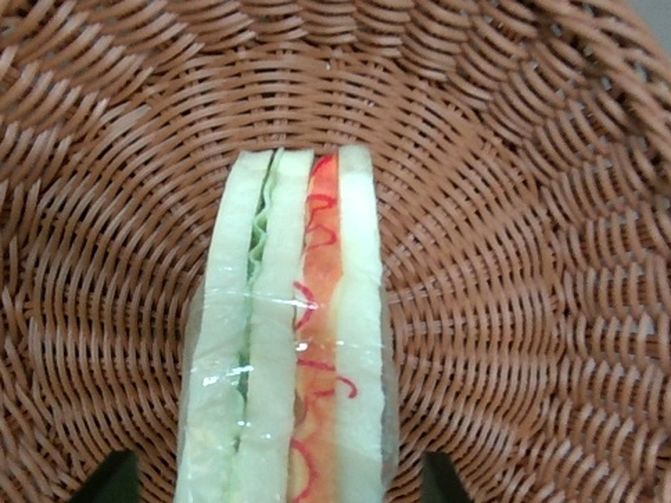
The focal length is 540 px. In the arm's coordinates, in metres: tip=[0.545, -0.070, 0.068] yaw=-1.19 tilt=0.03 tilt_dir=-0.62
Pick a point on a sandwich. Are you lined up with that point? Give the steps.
Sandwich: at (287, 384)
Spot straight below the gripper: (284, 466)
Gap right in the picture ≈ 0.003 m
Gap up in the picture ≈ 0.034 m
Picture right, in the arm's axes = (cos(yaw), sin(yaw)) = (cos(-1.19), sin(-1.19)) = (0.372, -0.928)
Picture up, in the arm's axes = (-sin(yaw), cos(yaw)) = (0.928, 0.372)
Move = gap right * picture right + gap up * picture up = 0.003 * (0.372, -0.928) + 0.034 * (0.928, 0.372) = (0.033, 0.010) m
Goal = tip + move = (0.545, -0.070) + (0.033, 0.010) = (0.578, -0.060) m
Length of the move = sqrt(0.033^2 + 0.010^2) = 0.034 m
Lined up (within 0.02 m)? 0.034 >= 0.02, so no
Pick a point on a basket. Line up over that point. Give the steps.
Basket: at (43, 230)
Spot straight below the gripper: (284, 466)
Gap right in the picture ≈ -0.094 m
Gap up in the picture ≈ 0.070 m
Picture right, in the arm's axes = (cos(yaw), sin(yaw)) = (cos(-1.19), sin(-1.19)) = (0.372, -0.928)
Picture up, in the arm's axes = (-sin(yaw), cos(yaw)) = (0.928, 0.372)
Move = gap right * picture right + gap up * picture up = -0.094 * (0.372, -0.928) + 0.070 * (0.928, 0.372) = (0.030, 0.113) m
Goal = tip + move = (0.545, -0.070) + (0.030, 0.113) = (0.575, 0.043) m
Length of the move = sqrt(0.030^2 + 0.113^2) = 0.117 m
Lined up before moving (within 0.02 m)? 0.117 >= 0.02, so no
